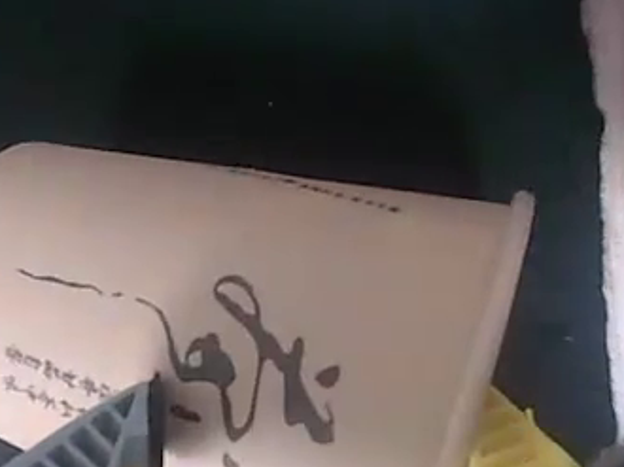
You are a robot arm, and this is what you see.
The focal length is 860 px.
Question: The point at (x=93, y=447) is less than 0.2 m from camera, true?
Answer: Yes

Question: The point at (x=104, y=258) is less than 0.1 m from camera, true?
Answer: No

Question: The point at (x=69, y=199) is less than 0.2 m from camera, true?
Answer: Yes

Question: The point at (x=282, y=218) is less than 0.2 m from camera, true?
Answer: Yes

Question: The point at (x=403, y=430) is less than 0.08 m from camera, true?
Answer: No

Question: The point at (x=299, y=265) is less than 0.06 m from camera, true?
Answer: No

